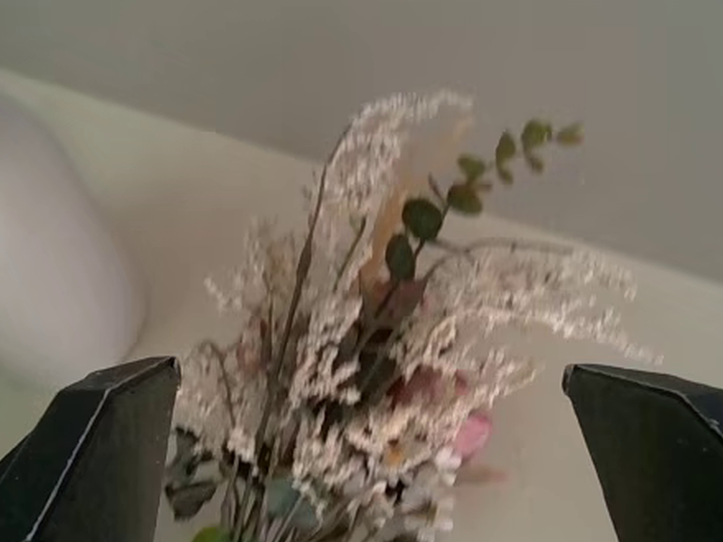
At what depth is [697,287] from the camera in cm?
43.4

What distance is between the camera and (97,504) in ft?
0.218

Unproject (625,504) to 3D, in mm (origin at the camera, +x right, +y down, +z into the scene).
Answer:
(36, 32, 89)

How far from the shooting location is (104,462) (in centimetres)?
6.8

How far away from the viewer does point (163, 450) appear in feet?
0.316

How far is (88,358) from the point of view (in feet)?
1.148

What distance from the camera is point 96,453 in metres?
0.067

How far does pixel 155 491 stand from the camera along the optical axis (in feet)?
0.296

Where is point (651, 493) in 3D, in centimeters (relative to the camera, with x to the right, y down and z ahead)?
(3.6, 2.8, 8.3)

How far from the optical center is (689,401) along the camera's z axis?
7.8 cm

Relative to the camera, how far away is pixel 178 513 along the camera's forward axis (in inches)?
12.22
